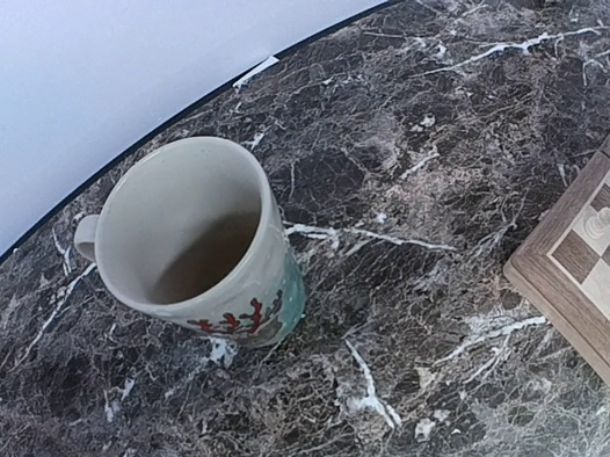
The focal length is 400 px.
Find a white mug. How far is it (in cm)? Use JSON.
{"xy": [187, 242], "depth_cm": 25.2}
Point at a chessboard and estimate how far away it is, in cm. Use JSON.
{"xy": [592, 266], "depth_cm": 22.6}
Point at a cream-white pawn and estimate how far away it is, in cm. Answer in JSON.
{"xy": [596, 223], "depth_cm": 23.3}
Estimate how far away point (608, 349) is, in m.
0.21
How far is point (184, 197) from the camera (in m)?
0.22
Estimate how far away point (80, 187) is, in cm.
41.7
